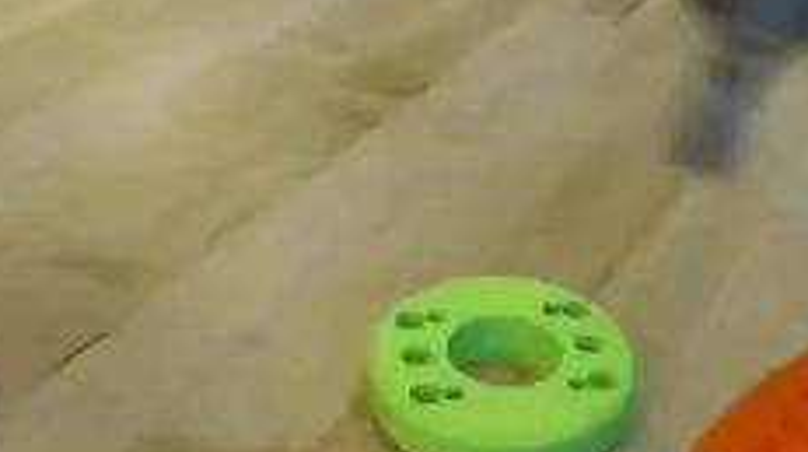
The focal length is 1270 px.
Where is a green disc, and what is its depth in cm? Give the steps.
Location: (501, 369)
Edges: (369, 380), (631, 380)
Span in pixels = 631 - 369 = 262 px
Physical span ~ 8.4 cm
Depth = focal length * physical span / span in pixels = 1270 * 8.4 / 262 = 40.7 cm
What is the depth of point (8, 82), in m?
0.56
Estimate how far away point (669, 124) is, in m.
0.60
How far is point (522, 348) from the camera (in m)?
0.43
